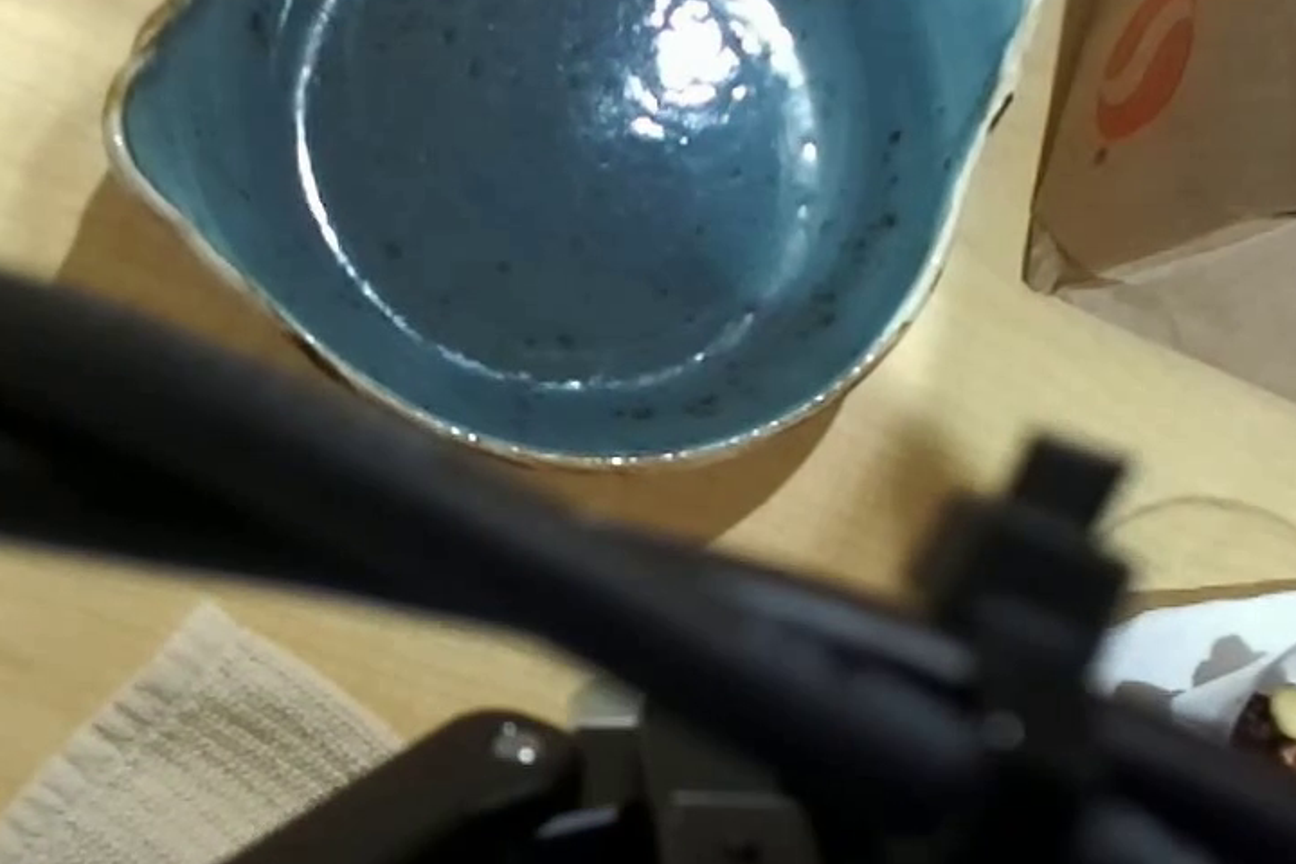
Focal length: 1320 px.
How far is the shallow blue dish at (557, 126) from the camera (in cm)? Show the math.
Actual size ≈ 19.2 cm
Opposite edges: (126, 175), (965, 175)
Size in the image = 965 - 126 = 839 px
Distance = focal length * actual size / size in the image = 1320 * 19.2 / 839 = 30.2 cm
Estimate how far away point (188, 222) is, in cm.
27.5
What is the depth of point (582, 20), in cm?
33.6
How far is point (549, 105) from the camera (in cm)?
33.2
